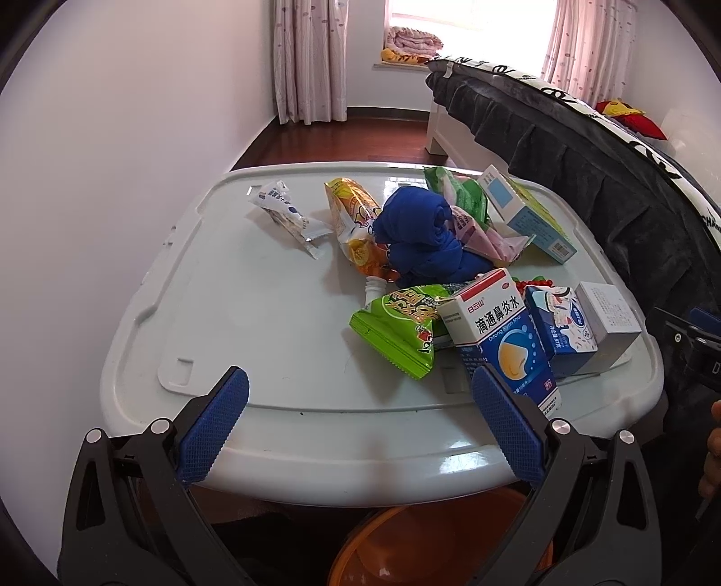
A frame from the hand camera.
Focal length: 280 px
Estimate the extra distance from the camera to the surface at (319, 378) compared with the surface at (205, 461).
A. 2 inches B. 5 inches C. 3 inches
Answer:
B. 5 inches
Estimate the extra distance from the camera to the surface at (356, 83) compared with the surface at (165, 99).
A. 23 inches B. 150 inches C. 43 inches D. 80 inches
Answer:
C. 43 inches
Estimate the extra distance from the camera to the surface at (354, 224) compared with the surface at (215, 465).
A. 2 inches B. 5 inches
Answer:
B. 5 inches
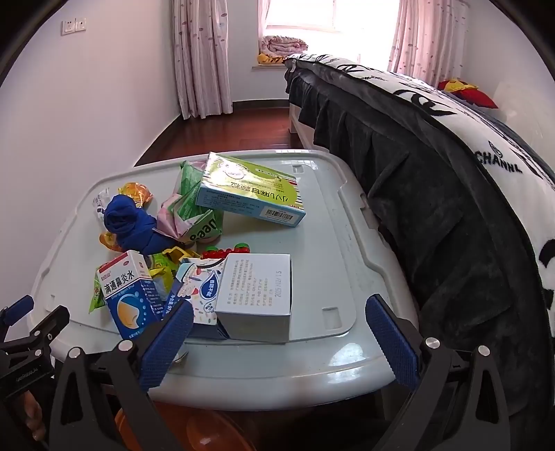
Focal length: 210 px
Estimate the extra distance from the camera to the surface at (126, 107) compared with the surface at (305, 318).
A. 59 inches B. 36 inches C. 22 inches
Answer:
C. 22 inches
